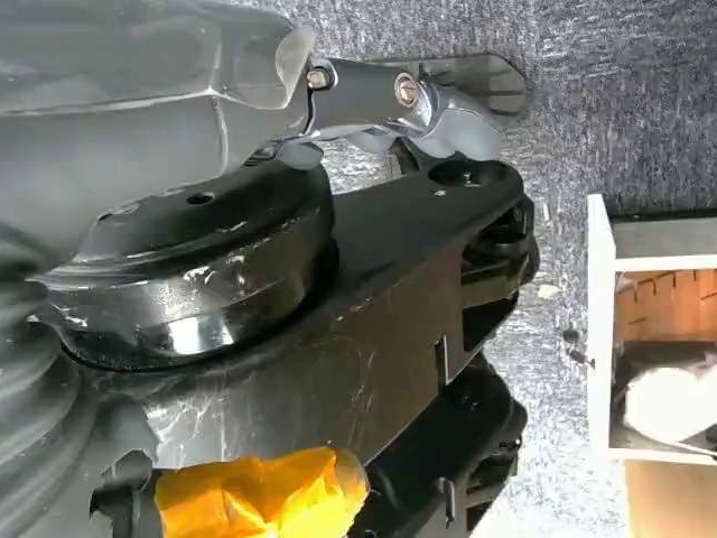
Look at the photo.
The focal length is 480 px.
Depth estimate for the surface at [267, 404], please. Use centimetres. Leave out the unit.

18.1

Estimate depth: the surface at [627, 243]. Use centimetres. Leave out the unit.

56.7

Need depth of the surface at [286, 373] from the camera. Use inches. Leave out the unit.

7.2

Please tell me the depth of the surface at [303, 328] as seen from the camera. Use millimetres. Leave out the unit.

183

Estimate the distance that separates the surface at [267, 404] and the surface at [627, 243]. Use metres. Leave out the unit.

0.535

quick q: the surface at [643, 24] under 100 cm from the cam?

Yes

